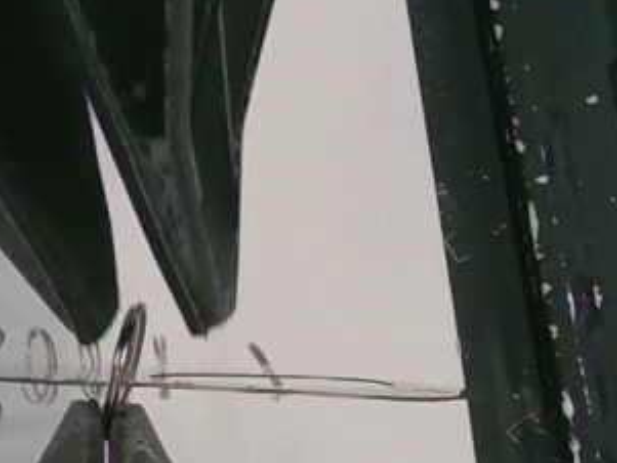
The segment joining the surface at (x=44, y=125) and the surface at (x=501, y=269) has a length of 0.316 meters.
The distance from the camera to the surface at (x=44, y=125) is 0.109 meters.
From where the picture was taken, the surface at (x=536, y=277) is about 0.396 meters away.
